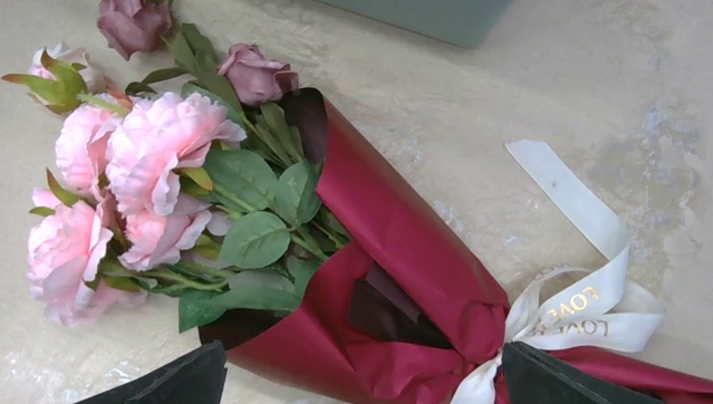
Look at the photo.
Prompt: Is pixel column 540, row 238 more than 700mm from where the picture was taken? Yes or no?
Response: No

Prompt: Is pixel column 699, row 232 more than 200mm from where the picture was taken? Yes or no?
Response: Yes

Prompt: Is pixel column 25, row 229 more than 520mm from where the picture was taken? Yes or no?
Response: No

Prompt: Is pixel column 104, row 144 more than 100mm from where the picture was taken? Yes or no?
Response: Yes

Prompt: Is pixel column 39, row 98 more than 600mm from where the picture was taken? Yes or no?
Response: No

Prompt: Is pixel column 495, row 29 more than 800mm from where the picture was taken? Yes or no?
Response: No

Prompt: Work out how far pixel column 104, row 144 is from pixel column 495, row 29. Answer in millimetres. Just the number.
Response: 277

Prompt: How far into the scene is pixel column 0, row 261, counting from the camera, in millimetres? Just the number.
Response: 328

